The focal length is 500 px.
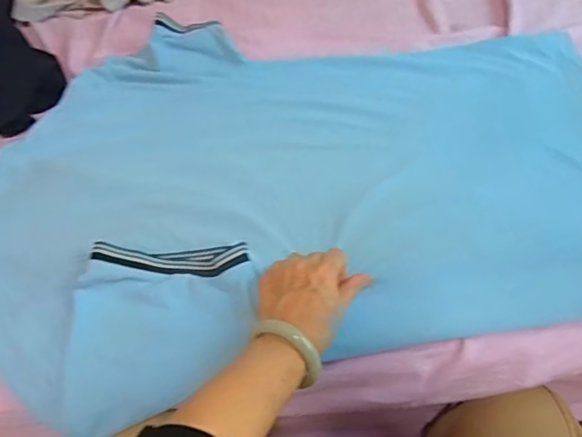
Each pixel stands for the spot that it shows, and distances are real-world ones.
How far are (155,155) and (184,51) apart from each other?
0.177 m

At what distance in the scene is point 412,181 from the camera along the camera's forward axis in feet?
1.849

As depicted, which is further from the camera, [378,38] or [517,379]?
[378,38]

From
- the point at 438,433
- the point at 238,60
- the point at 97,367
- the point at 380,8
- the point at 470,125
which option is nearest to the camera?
the point at 97,367

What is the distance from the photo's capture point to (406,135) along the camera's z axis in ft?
1.977

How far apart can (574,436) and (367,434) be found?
22.1 centimetres

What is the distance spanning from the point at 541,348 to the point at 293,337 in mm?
241

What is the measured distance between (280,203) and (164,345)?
0.619 feet

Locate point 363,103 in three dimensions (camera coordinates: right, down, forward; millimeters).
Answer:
(96, -147, 636)

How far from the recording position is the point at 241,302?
0.468m

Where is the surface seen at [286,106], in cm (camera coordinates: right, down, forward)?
(-0.4, -14.1, 63.0)

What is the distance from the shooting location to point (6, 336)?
1.475 ft

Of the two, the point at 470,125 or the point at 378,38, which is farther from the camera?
the point at 378,38

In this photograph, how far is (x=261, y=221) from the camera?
0.529m

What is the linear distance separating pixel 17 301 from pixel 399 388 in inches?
14.05

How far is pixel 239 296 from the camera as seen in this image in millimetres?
469

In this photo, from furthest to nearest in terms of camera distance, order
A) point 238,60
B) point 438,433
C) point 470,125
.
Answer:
point 238,60 → point 470,125 → point 438,433

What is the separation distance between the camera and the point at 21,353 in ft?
1.449

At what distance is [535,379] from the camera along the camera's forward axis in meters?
0.456

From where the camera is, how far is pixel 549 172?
0.566 metres

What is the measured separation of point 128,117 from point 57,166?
10.2 cm

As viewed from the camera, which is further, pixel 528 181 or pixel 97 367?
pixel 528 181

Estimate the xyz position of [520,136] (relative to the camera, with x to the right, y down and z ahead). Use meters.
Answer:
(0.286, -0.101, 0.602)
